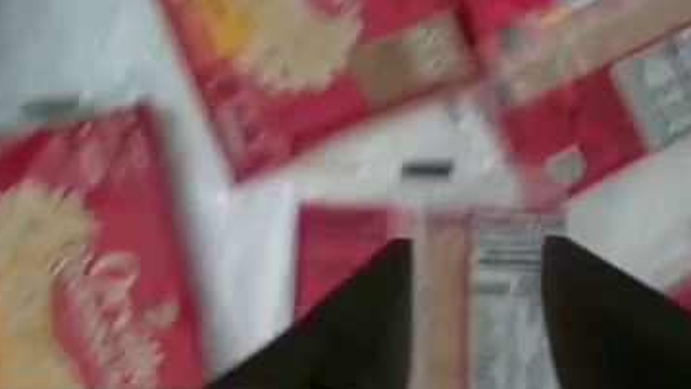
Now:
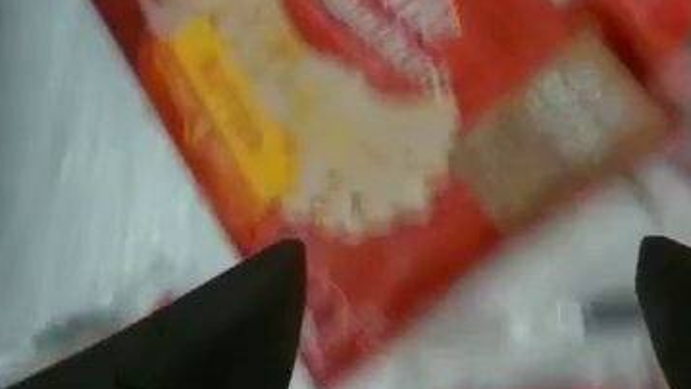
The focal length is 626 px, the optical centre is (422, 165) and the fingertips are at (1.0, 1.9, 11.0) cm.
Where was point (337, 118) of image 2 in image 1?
[282, 13]
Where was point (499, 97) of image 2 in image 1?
[387, 31]
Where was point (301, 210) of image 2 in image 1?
[246, 66]
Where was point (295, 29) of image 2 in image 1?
out of view
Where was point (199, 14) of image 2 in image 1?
out of view
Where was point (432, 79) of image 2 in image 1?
[349, 8]
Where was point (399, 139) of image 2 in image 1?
[319, 39]
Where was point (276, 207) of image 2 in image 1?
[228, 59]
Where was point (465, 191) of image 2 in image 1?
[352, 82]
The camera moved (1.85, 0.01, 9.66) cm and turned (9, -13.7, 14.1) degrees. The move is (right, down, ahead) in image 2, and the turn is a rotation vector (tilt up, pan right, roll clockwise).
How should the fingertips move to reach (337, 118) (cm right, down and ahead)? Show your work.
In image 1: (282, 13)
Lens distortion: small
Corrected for the turn = (282, 13) rotated by (-9, 13.7, -14.1) degrees = (415, 135)
Parallax in x = 415 - 337 = 78 px
Pixels from centre = 415 - 422 = -7 px
Depth = (focal length * move right - pixels from centre * move ahead) / parallax = (626 * 1.85 - (-7) * 9.66) / 78 = (1158.1 - (-67.62)) / 78 = 1225.72 / 78 = 15.7 cm
Right of the camera = (x - centre x) * depth / focal length = (337 - 422) * 15.7 / 626 = -2.1 cm
Down from the camera = (y - centre y) * depth / focal length = (118 - 165) * 15.7 / 626 = -1.2 cm
From the fingertips = (right, down, depth) - fingertips = (-2.1, -1.2, 15.7) - (1.0, 1.9, 11.0) = (-3.1, -3.1, 4.7) cm
Would the fingertips close on that exact spot? no
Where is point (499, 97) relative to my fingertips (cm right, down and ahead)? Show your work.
In image 1: (387, 31)
Lens distortion: small
Corrected for the turn = (387, 31) rotated by (-9, 13.7, -14.1) degrees = (516, 124)
Parallax in y = 124 - 97 = 27 px
Pixels from centre = 124 - 165 = -41 px
Depth = (focal length * move down - pixels from centre * move ahead) / parallax = (626 * 0.01 - (-41) * 9.66) / 27 = (6.26 - (-396.06)) / 27 = 402.32 / 27 = 14.9 cm
Right of the camera = (x - centre x) * depth / focal length = (499 - 422) * 14.9 / 626 = 1.8 cm
Down from the camera = (y - centre y) * depth / focal length = (97 - 165) * 14.9 / 626 = -1.6 cm
From the fingertips = (right, down, depth) - fingertips = (1.8, -1.6, 14.9) - (1.0, 1.9, 11.0) = (0.8, -3.5, 3.9) cm
Would the fingertips close on that exact spot? no
